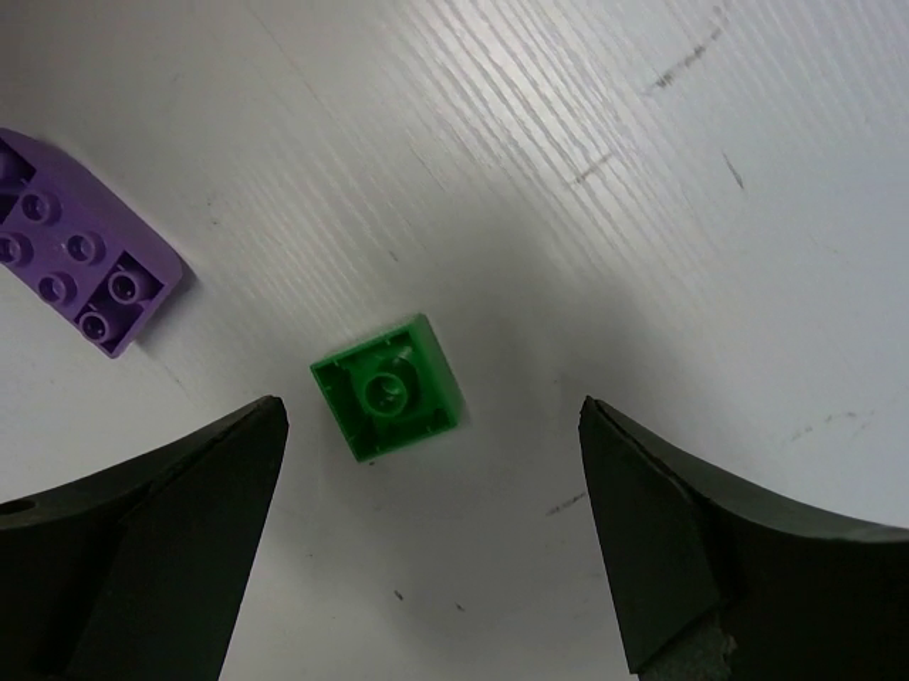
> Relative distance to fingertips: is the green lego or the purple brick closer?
The green lego, it's closer.
